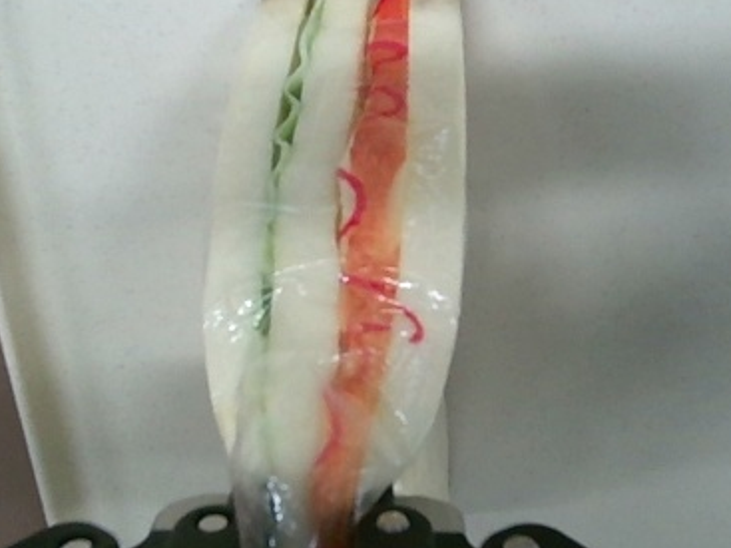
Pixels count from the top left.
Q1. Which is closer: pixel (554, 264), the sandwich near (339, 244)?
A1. The sandwich near (339, 244).

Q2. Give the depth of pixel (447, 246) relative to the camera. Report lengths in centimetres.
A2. Roughly 14.0 cm.

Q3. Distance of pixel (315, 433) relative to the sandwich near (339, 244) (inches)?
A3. Roughly 1.4 in.

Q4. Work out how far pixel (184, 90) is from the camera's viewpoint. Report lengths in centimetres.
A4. Roughly 19.5 cm.

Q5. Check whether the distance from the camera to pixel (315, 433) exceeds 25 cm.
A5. Nope.

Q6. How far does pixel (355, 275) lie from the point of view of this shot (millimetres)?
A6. Roughly 140 mm.

